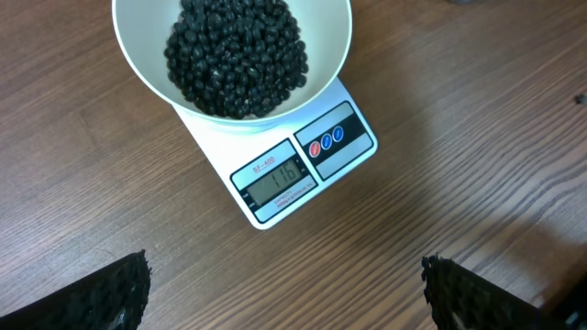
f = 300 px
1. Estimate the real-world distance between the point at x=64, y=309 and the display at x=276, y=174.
That's roughly 22.6 centimeters.
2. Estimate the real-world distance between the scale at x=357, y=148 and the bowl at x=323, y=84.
That's roughly 10.0 centimeters.
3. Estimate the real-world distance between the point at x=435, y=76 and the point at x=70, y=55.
That's roughly 38.6 centimeters.
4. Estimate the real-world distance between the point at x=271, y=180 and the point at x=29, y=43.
That's roughly 26.4 centimeters.
